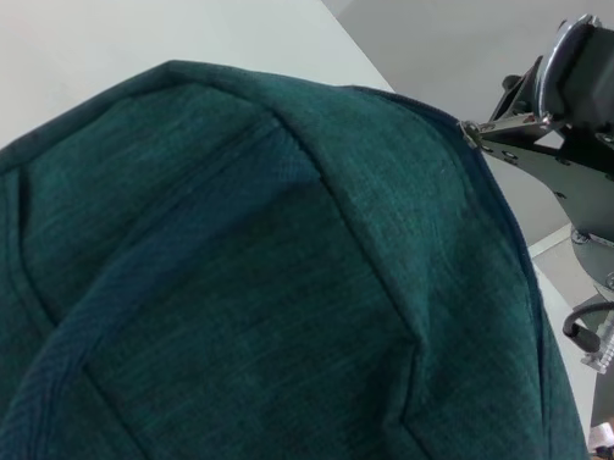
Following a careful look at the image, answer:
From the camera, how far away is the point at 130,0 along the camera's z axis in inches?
20.01

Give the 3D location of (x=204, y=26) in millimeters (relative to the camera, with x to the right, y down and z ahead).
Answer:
(-78, -155, 562)

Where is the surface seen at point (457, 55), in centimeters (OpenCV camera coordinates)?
(29.1, -34.0, 146.1)

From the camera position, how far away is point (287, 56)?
63.4 centimetres

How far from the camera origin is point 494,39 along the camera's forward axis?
56.19 inches

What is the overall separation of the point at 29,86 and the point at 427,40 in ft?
3.83

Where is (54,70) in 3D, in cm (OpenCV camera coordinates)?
(-14.5, -9.2, 42.2)

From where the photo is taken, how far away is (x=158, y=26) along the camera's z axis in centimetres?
51.8

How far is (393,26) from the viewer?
1471 millimetres

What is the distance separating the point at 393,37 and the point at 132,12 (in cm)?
104.6

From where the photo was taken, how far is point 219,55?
55.6 centimetres

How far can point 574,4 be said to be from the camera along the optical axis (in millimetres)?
1362

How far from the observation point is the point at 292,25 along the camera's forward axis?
2.198 feet

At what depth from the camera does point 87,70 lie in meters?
0.44

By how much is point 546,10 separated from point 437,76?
0.746 feet
